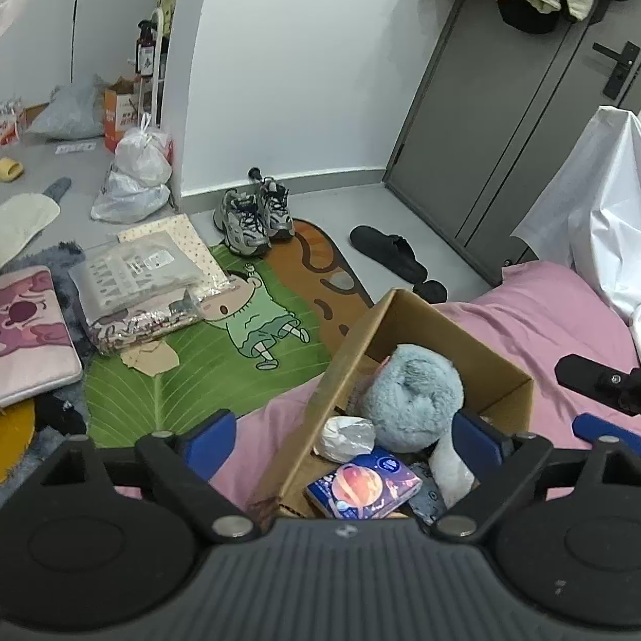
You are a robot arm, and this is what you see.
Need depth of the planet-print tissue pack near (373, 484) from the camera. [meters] 0.257 m.
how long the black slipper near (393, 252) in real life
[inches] Approximately 10.8 in.
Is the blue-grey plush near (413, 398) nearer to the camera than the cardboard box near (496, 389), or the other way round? Should be the blue-grey plush.
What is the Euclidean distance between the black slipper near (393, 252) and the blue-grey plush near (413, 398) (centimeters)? My estimate is 91.2 cm.
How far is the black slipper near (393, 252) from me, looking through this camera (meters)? I'd estimate 1.142 m.
